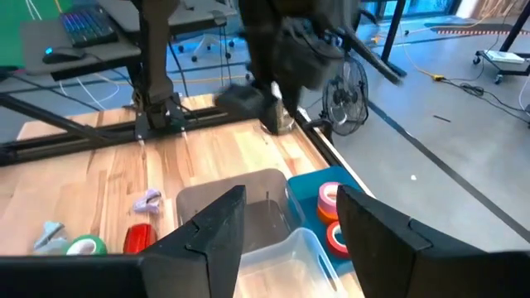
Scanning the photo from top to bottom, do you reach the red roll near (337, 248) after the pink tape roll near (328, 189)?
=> yes
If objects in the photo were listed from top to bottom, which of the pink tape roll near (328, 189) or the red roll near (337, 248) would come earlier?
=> the pink tape roll
